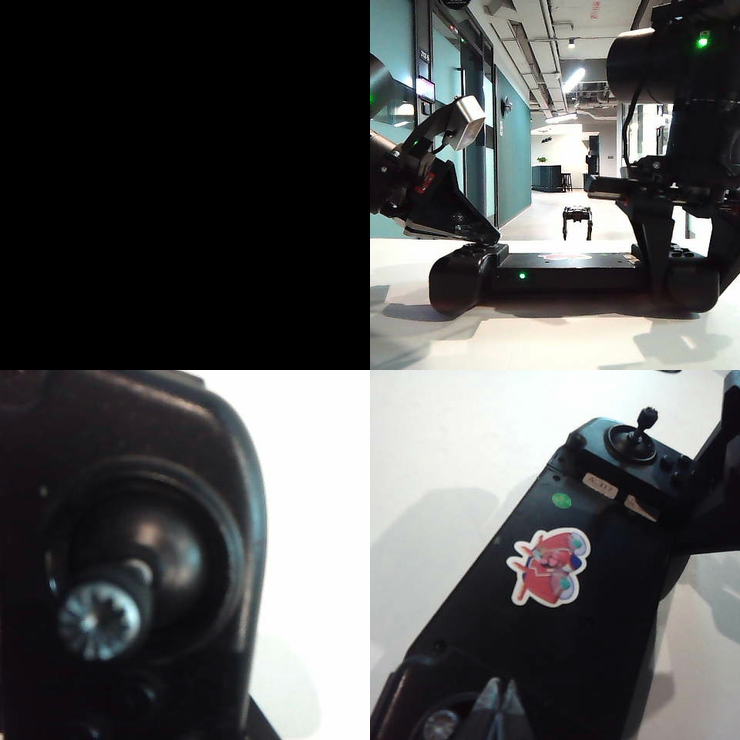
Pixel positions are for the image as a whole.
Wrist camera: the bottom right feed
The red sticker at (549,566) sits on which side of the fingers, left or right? right
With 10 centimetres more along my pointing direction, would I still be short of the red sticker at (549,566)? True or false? false
